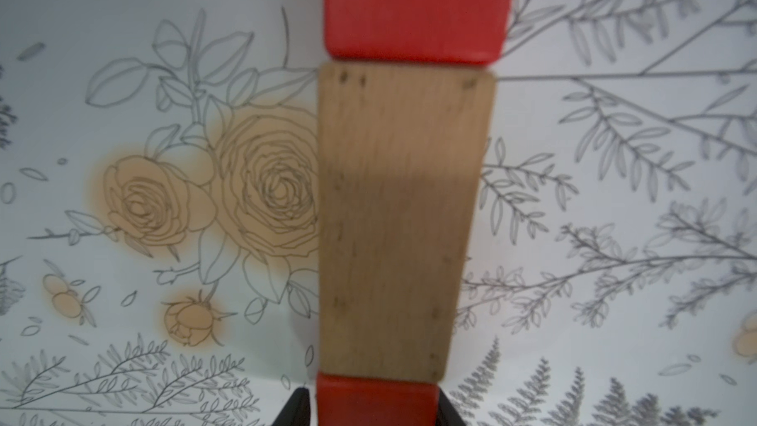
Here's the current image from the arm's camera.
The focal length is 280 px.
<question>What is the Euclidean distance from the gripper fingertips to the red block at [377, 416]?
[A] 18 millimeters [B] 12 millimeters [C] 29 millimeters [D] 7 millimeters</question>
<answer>[C]</answer>
